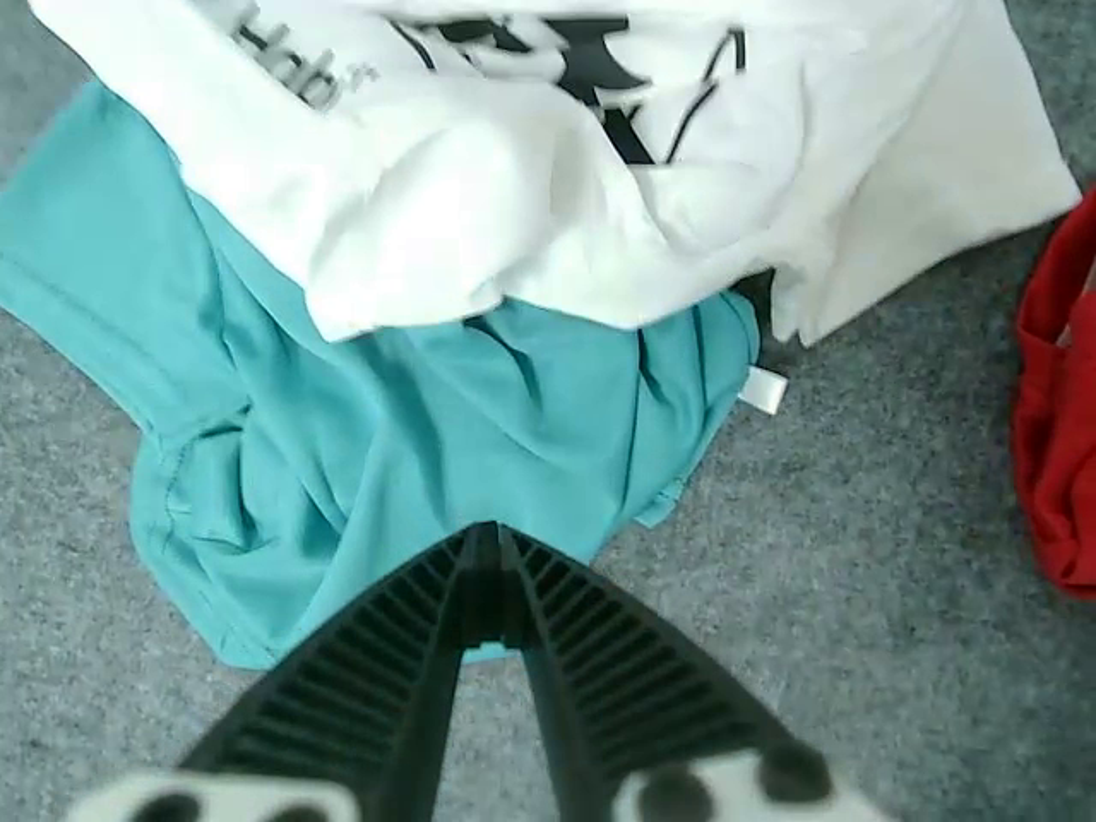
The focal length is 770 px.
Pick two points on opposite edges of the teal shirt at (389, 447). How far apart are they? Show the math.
Real size ≈ 22.0 cm
Endpoints: (35, 332), (624, 524)
Apparent size = √((624 - 35)² + (524 - 332)²) = 620 px
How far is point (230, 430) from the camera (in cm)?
27.0
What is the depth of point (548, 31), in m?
0.219
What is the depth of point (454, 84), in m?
0.185
